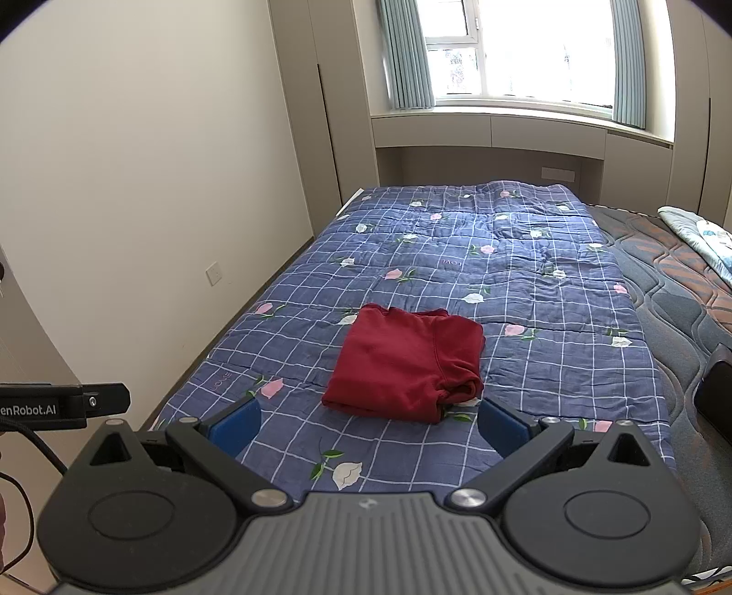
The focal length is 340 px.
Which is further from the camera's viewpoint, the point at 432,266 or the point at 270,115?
the point at 270,115

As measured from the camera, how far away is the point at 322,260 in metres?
1.03

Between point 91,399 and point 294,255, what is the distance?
2.20m

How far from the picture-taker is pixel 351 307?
81.8cm

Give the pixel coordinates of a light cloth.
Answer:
(700,234)

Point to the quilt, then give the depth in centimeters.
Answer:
(457, 275), 87.6 centimeters

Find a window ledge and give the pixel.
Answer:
[503, 111]

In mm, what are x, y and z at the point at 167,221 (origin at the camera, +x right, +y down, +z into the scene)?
(-906, -433, 1277)

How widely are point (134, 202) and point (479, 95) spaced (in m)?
2.38

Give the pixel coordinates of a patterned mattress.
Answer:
(677,284)

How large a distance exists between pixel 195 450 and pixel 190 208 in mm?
1641

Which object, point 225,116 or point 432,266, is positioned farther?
point 225,116

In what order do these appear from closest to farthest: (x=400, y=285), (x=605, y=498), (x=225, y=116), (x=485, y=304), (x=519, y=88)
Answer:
(x=605, y=498), (x=485, y=304), (x=400, y=285), (x=225, y=116), (x=519, y=88)

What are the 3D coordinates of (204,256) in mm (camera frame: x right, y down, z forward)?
(-823, -308, 1520)

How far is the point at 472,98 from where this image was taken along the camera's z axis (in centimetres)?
207.0

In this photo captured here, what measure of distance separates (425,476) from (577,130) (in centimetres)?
191.4

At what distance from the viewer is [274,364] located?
694 millimetres

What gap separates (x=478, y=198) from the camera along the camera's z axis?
4.329 feet

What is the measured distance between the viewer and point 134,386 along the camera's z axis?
1189 mm

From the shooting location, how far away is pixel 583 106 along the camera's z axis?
5.804 feet

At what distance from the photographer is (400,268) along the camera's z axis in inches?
36.81
